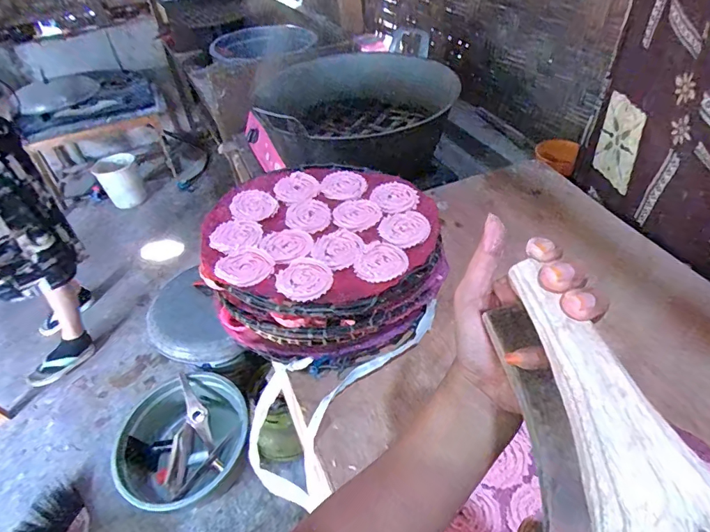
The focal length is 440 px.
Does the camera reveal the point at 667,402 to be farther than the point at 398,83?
No

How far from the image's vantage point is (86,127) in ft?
7.77

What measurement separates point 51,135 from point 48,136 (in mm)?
15

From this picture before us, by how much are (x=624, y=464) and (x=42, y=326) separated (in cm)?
212.3

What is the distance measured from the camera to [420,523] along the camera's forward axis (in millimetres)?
300

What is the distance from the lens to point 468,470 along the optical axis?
0.981ft

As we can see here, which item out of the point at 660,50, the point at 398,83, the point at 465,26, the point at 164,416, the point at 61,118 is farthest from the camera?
the point at 61,118

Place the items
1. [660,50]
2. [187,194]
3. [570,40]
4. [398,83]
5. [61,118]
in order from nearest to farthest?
[660,50]
[570,40]
[398,83]
[61,118]
[187,194]

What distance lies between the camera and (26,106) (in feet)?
6.67

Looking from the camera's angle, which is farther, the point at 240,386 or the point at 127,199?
the point at 127,199

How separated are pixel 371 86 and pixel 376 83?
1.6 centimetres

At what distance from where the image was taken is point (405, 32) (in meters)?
1.64

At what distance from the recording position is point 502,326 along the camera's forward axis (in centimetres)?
28.3

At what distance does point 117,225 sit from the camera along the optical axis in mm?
2371

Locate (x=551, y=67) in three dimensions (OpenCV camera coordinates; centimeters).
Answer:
(47.1, -47.5, 105.3)

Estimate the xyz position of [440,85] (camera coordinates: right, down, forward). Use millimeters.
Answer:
(211, -446, 1088)

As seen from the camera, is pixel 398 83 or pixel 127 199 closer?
pixel 398 83

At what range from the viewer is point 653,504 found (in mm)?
177

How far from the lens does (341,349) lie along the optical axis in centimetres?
60.4

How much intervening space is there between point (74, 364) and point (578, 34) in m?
1.94

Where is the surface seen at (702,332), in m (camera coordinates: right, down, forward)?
(0.471, 0.090, 0.595)

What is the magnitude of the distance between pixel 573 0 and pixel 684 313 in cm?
71.0

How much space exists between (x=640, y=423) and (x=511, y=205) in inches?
26.15
